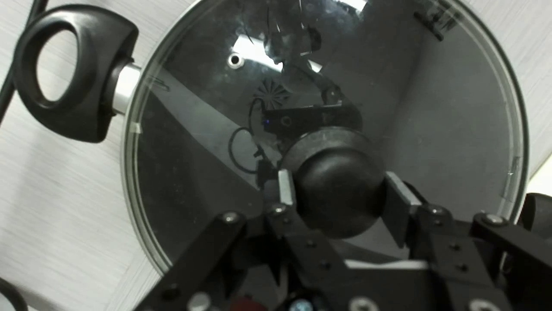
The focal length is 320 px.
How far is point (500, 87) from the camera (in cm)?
18.7
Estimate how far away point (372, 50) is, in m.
0.187
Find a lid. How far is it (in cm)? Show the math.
Pixel: (267, 70)
Edge pixels: (124, 144), (516, 84)
Size in the image = sqrt((516 - 124)**2 + (144 - 84)**2) = 397 px
Real size ~ 23.5 cm
Depth = focal length * real size / size in the image = 320 * 23.5 / 397 = 18.9 cm
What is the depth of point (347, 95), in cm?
19.2
